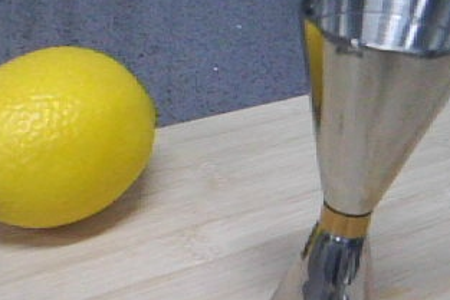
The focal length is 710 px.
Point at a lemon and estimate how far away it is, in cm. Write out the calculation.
Pixel: (46, 141)
Edges: (22, 226), (73, 48)
Size in the image = √((73 - 22)² + (226 - 48)²) = 185 px
Actual size ≈ 7.0 cm
Depth = focal length × actual size / size in the image = 710 × 7.0 / 185 = 26.9 cm
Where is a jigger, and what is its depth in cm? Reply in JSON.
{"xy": [388, 73], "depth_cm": 16.4}
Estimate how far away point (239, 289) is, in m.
0.262
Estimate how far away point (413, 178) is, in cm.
32.7
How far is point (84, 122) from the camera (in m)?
0.252
